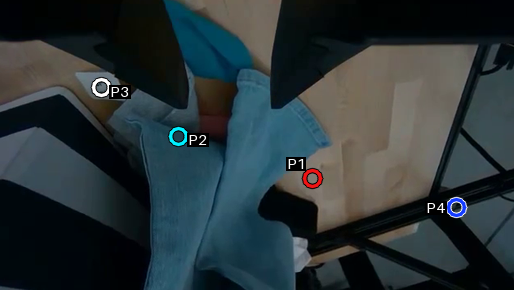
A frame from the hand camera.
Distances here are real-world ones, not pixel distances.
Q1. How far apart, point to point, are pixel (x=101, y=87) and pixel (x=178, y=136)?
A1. ~127 mm

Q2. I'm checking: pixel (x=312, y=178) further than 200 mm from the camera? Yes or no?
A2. yes

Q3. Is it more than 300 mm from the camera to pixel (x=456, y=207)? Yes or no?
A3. yes

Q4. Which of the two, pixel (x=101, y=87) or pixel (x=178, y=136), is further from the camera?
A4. pixel (x=101, y=87)

